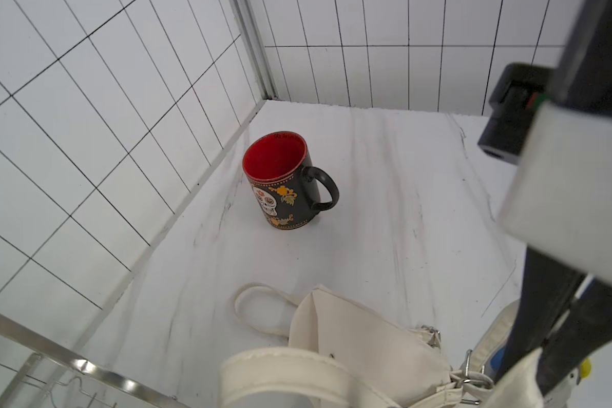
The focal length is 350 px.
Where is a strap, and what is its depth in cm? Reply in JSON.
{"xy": [251, 286], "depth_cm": 51.6}
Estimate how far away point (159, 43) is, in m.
0.582
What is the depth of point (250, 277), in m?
0.528
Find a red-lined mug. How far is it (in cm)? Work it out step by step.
Location: (291, 207)
Edge pixels: (260, 138), (311, 219)
Span in the image = √((311 - 260)² + (219 - 138)²) = 96 px
Physical span ≈ 14.5 cm
Distance = focal length × physical span / span in the image = 350 × 14.5 / 96 = 52.9 cm
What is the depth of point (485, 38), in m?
0.556
